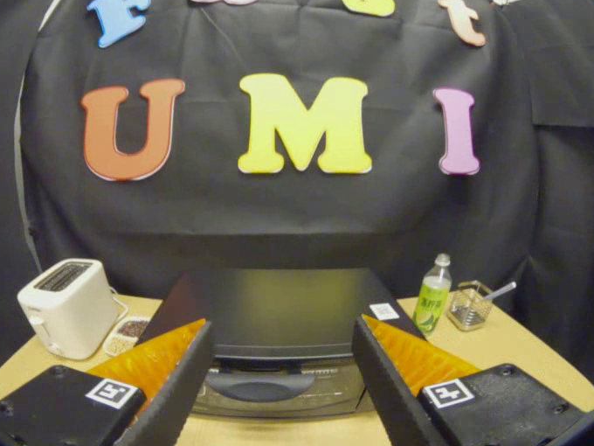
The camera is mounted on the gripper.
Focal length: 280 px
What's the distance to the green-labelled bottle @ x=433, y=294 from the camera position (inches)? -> 19.2 in.
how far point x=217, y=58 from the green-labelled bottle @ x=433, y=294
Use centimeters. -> 80.8 cm.
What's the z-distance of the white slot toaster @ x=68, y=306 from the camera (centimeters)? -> 34.2 cm.
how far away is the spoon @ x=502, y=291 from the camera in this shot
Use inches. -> 19.5 in.
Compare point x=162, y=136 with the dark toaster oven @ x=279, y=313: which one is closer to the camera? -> The dark toaster oven @ x=279, y=313.
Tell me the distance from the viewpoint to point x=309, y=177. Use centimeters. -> 68.5 cm.
